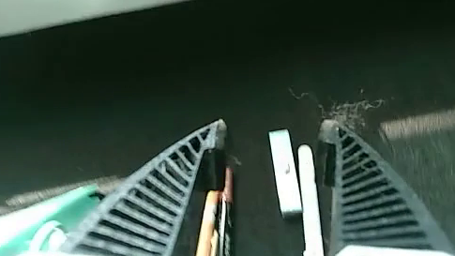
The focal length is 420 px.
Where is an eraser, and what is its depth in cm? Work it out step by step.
Position in the image: (281, 173)
Endpoints: (279, 131), (292, 215)
Size in pixels = √((292 - 279)² + (215 - 131)²) = 85 px
True size ≈ 7.3 cm
Distance from the camera = focal length × true size / size in pixels = 420 × 7.3 / 85 = 36.1 cm
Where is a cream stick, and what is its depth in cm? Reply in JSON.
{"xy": [308, 206], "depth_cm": 32.9}
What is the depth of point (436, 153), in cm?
34.7
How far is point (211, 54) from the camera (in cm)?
44.4
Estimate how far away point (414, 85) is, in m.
0.393
